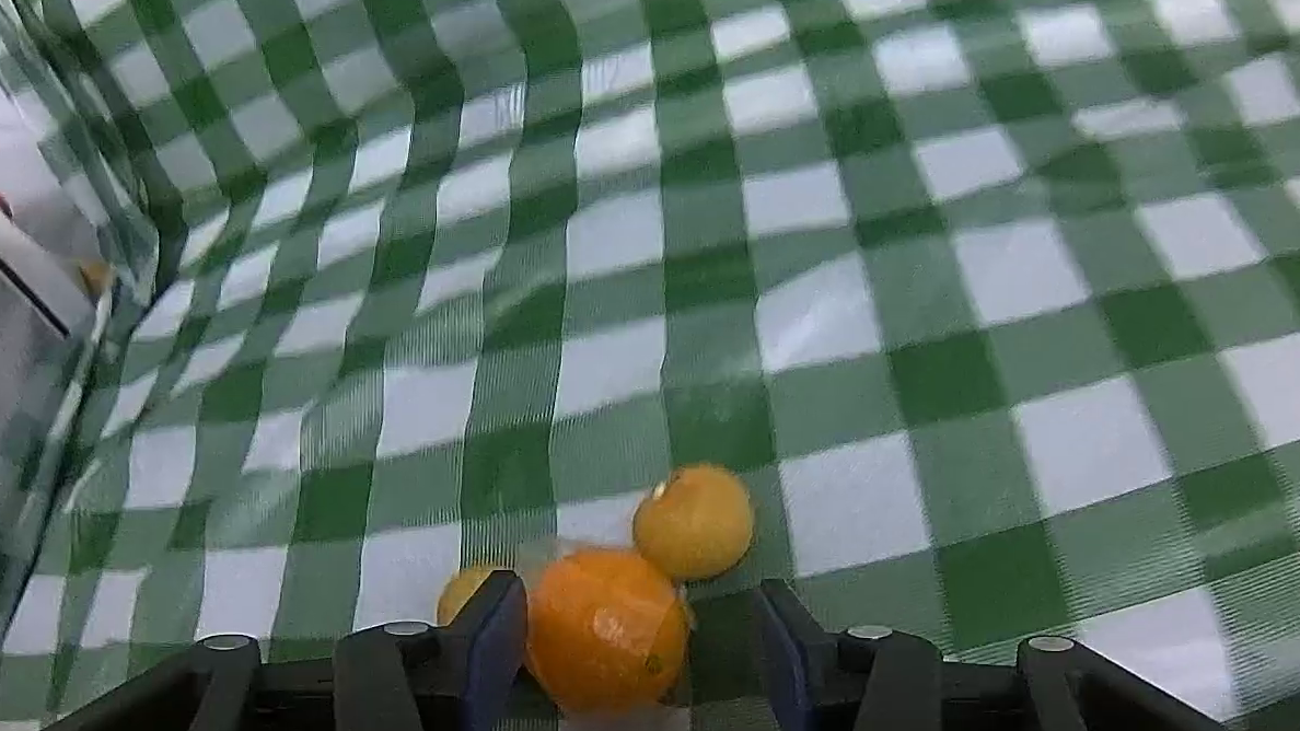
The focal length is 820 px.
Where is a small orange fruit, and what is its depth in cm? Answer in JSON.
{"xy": [692, 525], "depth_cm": 18.5}
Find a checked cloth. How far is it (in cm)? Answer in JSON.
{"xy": [977, 109], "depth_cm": 25.9}
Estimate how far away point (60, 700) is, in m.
0.220
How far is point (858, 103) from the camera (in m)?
0.278
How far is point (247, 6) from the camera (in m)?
0.339
